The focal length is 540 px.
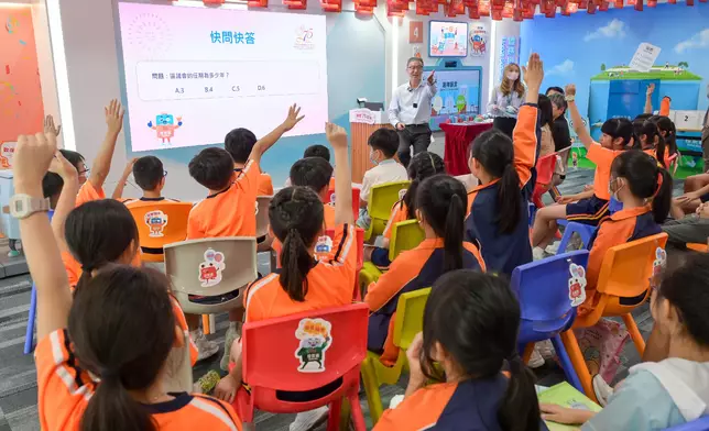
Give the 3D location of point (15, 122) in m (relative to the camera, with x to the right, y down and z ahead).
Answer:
(-3.18, -0.87, 5.08)

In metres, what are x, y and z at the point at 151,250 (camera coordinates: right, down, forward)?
(-1.16, 0.20, 3.10)

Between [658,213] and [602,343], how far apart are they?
71 centimetres

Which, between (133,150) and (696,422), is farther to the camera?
(133,150)

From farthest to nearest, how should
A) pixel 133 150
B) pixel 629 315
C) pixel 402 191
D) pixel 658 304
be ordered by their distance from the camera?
pixel 133 150 > pixel 402 191 > pixel 629 315 > pixel 658 304

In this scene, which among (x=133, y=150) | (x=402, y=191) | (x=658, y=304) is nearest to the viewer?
(x=658, y=304)

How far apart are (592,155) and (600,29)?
6.79 metres

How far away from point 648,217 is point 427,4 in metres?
4.83

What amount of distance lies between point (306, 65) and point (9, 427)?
5.43 metres

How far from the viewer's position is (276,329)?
1.56 m

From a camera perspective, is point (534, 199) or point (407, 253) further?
point (534, 199)

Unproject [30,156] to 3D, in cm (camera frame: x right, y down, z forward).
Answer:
(-69, -12, 115)

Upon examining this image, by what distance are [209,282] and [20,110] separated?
3870 mm

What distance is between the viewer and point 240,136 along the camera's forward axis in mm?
3480

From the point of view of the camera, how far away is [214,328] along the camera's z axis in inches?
126

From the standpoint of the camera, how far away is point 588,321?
7.82 ft

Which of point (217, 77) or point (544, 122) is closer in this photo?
point (544, 122)

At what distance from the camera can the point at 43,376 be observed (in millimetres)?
1008

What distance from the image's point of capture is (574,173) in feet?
27.6

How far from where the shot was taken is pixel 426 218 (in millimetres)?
1935

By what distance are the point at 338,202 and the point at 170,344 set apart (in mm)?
1473

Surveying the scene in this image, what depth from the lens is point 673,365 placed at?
1.23 metres

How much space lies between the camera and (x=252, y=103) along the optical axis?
257 inches
